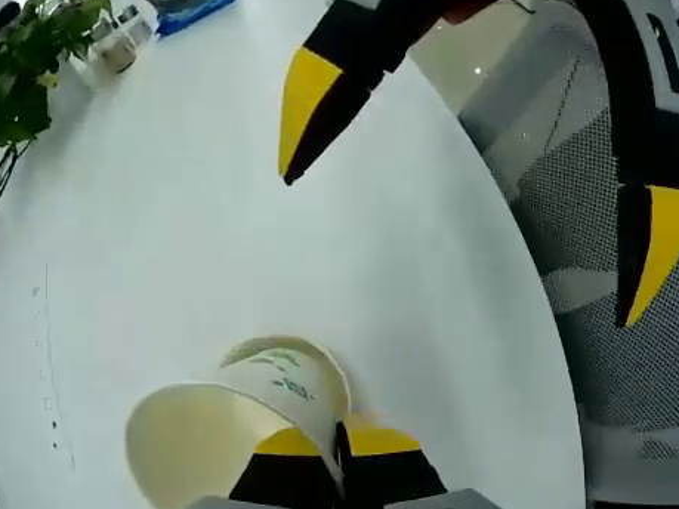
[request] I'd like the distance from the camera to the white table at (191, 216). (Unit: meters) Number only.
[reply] 0.293
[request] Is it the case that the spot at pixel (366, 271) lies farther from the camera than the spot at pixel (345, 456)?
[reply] yep
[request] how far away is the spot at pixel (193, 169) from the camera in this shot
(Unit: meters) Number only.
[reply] 0.311
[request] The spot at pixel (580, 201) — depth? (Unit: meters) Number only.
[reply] 0.222
